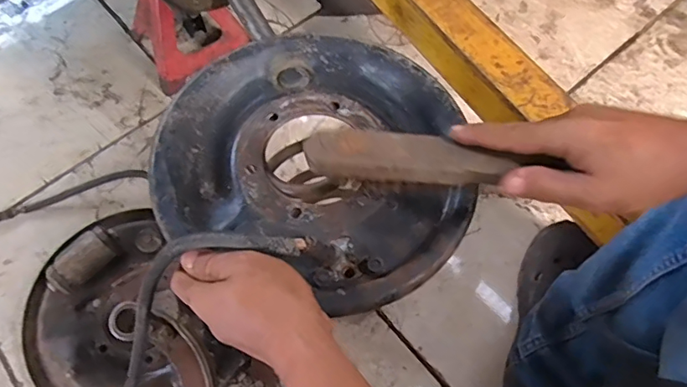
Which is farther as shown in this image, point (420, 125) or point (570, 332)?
point (570, 332)

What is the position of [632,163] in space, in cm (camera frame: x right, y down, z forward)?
(17.9, -1.8, 32.1)

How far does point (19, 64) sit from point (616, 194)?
92.2 cm

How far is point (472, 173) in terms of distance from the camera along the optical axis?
370mm

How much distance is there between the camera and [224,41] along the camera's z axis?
2.718ft

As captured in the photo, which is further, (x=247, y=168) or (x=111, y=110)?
(x=111, y=110)

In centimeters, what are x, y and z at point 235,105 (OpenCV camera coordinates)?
(-10.2, -8.3, 48.6)

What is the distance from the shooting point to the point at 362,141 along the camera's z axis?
0.384 metres

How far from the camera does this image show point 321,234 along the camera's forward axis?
0.417 m

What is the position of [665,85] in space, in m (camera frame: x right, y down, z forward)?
(0.525, -0.175, 0.846)

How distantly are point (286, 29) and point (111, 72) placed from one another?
302mm

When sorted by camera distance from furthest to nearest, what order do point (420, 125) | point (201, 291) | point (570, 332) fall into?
point (570, 332), point (420, 125), point (201, 291)

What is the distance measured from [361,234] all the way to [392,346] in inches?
12.16

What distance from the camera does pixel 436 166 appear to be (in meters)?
0.375

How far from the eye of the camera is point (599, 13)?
0.912 meters

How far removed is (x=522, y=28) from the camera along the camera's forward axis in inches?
35.49

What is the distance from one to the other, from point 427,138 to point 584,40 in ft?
2.134

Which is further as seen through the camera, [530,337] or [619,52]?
[619,52]

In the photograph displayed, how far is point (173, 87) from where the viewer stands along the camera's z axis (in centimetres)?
84.3

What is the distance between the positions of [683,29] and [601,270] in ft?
2.004

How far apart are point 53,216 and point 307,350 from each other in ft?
1.949

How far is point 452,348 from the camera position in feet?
2.208

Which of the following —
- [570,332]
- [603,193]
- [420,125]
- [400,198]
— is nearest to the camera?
[603,193]
